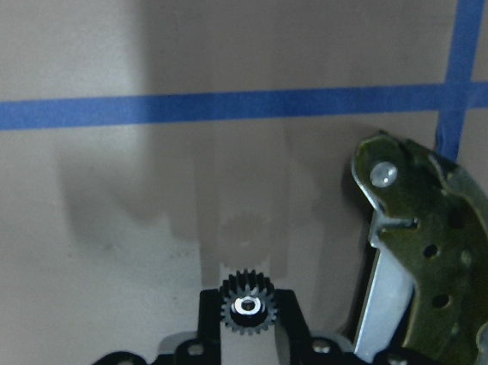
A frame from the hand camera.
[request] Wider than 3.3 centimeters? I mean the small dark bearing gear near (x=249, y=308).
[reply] Nope.
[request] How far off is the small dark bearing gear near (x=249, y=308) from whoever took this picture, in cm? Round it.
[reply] 15 centimeters.
